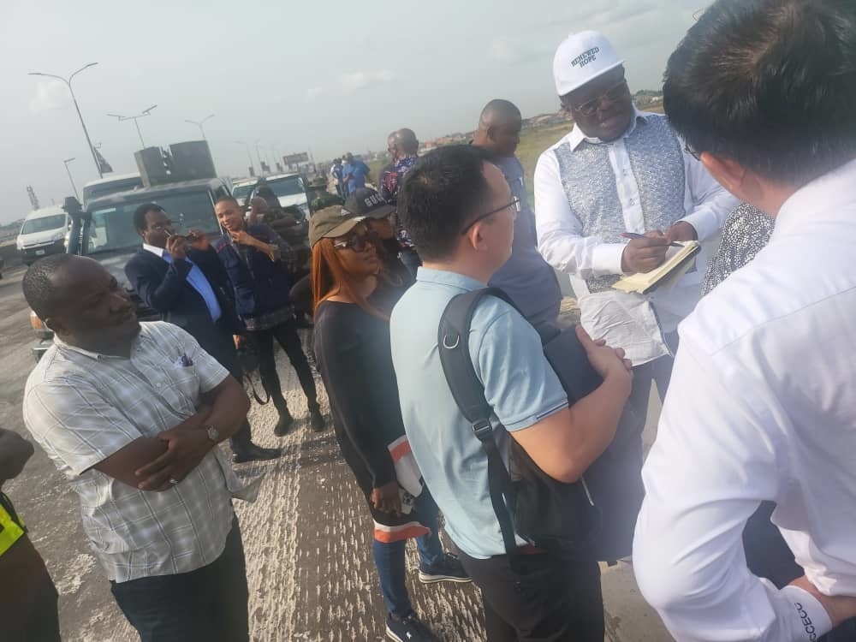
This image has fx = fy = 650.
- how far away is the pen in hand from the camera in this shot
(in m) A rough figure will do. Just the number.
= 1.7
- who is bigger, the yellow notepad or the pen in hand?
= yellow notepad
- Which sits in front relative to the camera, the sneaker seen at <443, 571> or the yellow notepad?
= yellow notepad
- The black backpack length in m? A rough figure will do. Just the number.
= 0.5
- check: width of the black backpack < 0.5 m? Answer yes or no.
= yes
